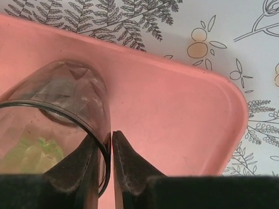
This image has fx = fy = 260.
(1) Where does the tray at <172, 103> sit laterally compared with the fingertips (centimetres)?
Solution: Something like 4.7cm to the right.
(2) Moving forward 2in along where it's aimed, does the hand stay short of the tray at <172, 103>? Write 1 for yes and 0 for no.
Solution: 0
